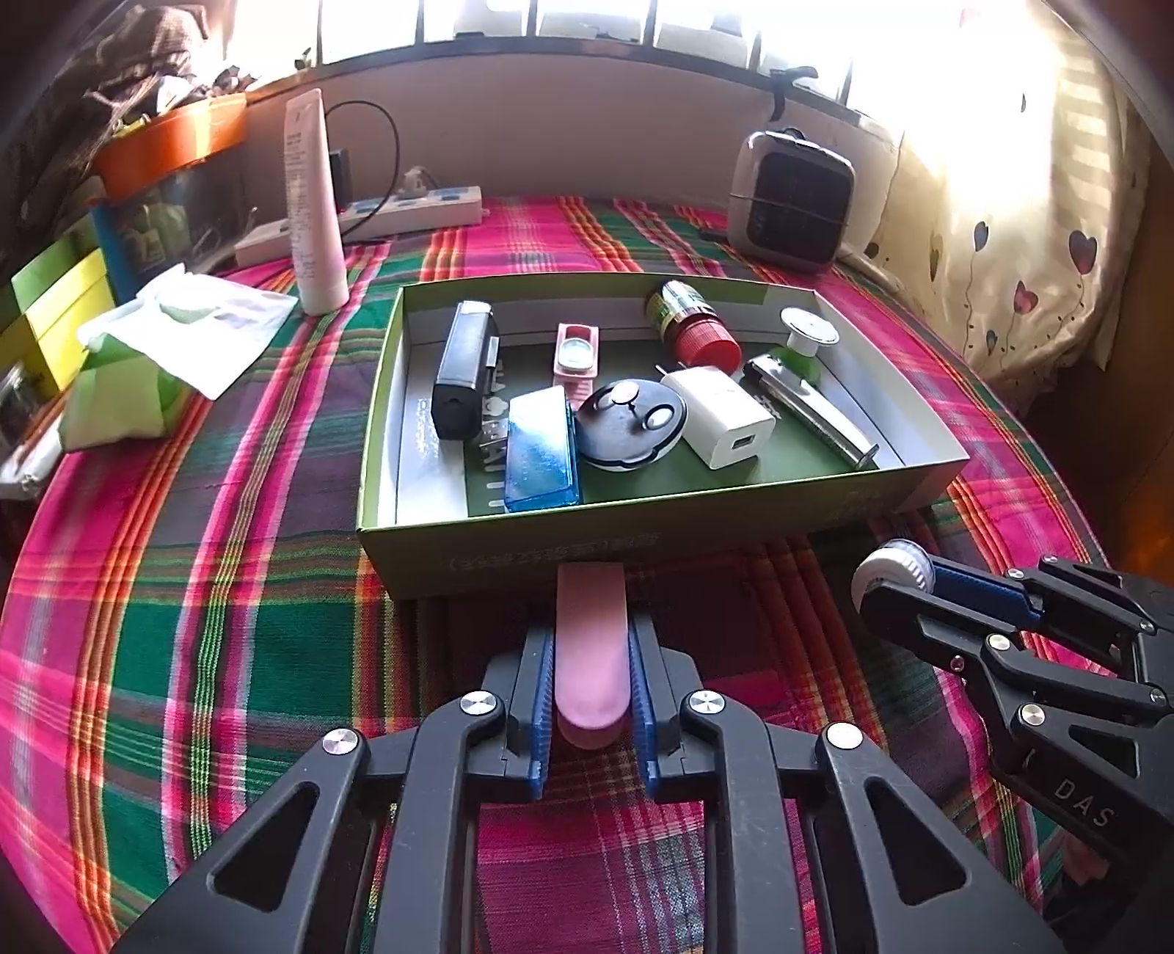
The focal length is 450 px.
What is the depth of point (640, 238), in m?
0.36
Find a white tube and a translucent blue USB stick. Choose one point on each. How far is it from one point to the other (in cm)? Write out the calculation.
White tube: at (315, 240), depth ~ 19.7 cm
Translucent blue USB stick: at (540, 452), depth ~ 14.4 cm
Offset in the image plane ~ 19.7 cm
Depth offset = 19.7 - 14.4 = 5.3 cm
Total distance = sqrt(offset in the image plane**2 + depth offset**2) = sqrt(19.7**2 + 5.3**2) = 20.4 cm
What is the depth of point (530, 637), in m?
0.10
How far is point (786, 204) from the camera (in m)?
0.32
